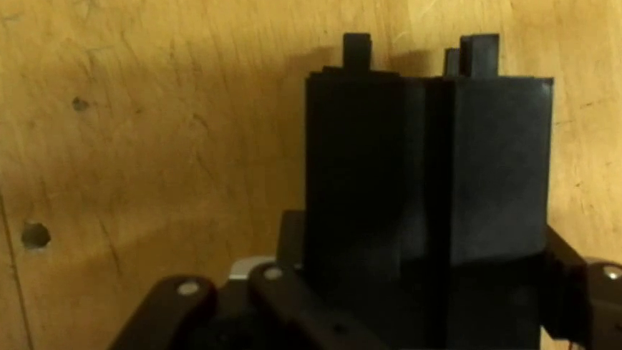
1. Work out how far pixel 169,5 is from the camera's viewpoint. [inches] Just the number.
7.3
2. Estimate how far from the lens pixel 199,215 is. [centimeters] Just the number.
19.0
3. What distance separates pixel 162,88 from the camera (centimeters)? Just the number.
18.6
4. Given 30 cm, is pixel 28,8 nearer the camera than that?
yes
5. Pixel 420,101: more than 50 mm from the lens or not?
yes
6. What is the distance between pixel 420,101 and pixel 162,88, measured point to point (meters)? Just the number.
0.098
